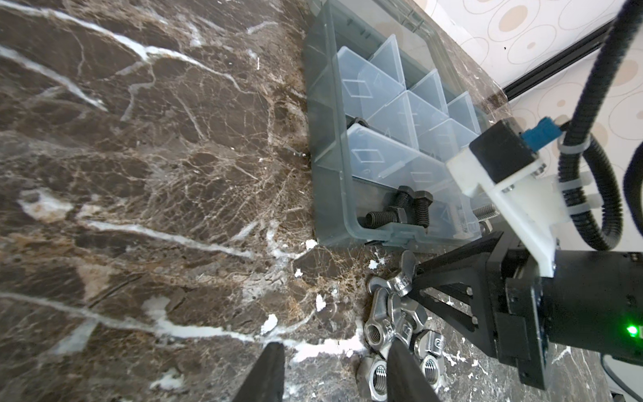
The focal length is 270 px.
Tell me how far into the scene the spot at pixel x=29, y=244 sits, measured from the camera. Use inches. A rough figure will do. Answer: about 5 inches
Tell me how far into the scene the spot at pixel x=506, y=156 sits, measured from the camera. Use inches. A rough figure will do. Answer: about 6 inches
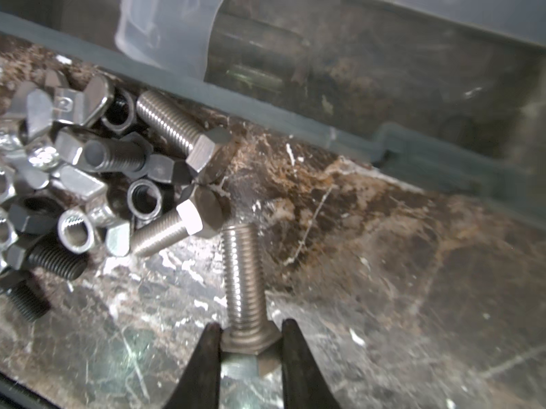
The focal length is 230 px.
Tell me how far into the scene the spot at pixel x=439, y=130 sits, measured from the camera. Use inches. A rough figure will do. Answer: about 4 inches
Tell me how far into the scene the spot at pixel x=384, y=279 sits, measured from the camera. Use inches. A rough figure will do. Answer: about 5 inches
